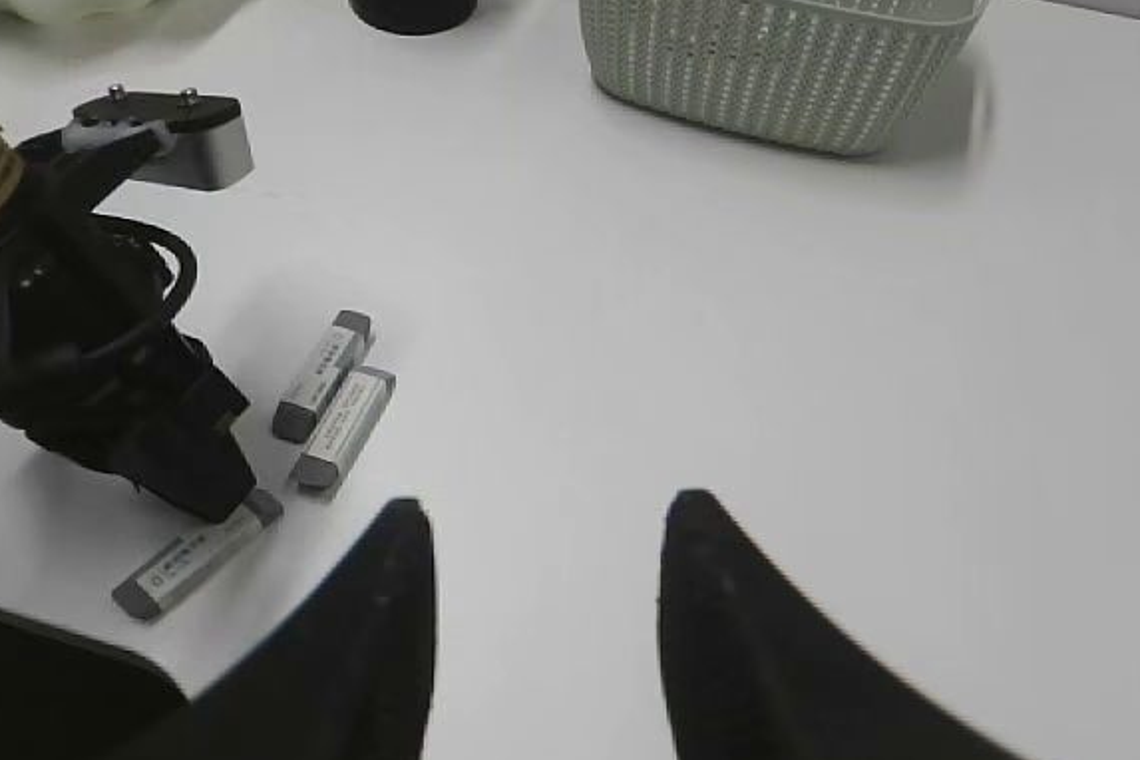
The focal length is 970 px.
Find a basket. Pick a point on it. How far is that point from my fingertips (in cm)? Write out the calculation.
Where the fingertips would meet: at (553, 574), depth ≈ 12.1 cm
Basket: at (790, 36), depth ≈ 44.0 cm
Ahead = object depth - fingertip depth = 44.0 - 12.1 = 31.9 cm
Right of the fingertips ≈ 10.3 cm
Down from the fingertips ≈ -17.5 cm
Straight-line distance = √(ahead² + right² + down²) = √(31.9² + 10.3² + (-17.5)²) = 37.8 cm
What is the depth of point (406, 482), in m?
0.367
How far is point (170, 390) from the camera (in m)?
0.296
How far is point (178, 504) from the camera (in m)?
0.328
